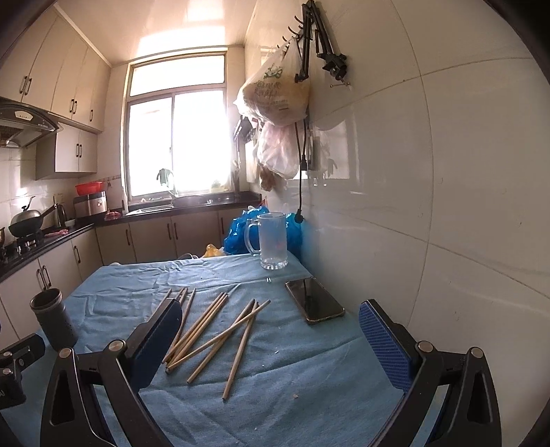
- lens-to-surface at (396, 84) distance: 299 mm
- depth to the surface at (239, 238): 900 mm
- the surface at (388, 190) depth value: 386 mm
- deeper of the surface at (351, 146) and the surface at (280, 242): the surface at (280, 242)
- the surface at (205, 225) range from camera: 1537 mm
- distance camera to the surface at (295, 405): 180 mm
